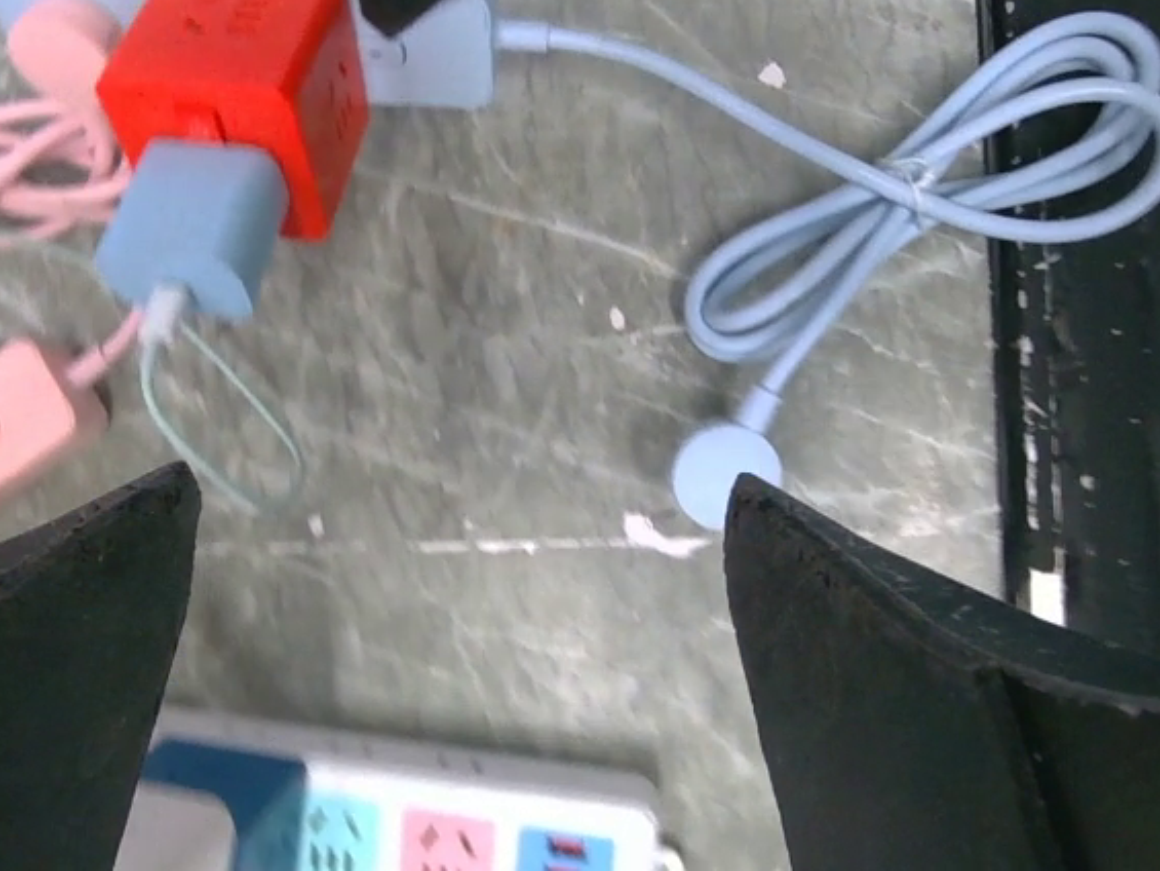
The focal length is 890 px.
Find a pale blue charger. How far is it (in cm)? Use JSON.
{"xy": [194, 229], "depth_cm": 23.9}
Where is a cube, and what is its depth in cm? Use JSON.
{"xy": [235, 91], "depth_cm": 24.4}
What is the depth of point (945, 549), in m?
0.318
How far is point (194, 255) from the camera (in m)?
0.235
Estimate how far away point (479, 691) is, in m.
0.342
